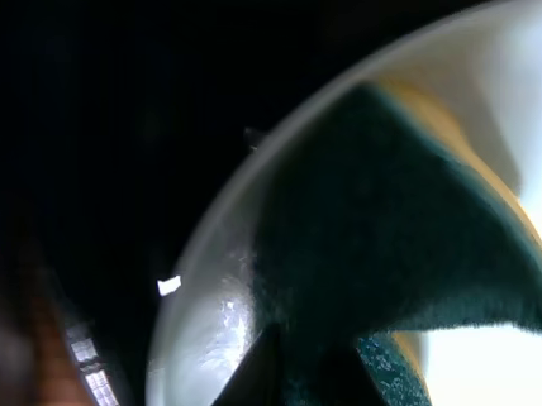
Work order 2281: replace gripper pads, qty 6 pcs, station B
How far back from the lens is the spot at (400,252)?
10.2 centimetres

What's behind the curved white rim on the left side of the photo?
The background there is very dark, almost black, with a few bright glints.

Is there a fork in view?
No, no fork visible.

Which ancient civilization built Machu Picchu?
The Inca

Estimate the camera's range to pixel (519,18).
8.6 centimetres

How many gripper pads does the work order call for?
6 pcs

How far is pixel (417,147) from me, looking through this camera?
9.6 centimetres

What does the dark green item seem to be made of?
It looks like a soft, fuzzy fabric.

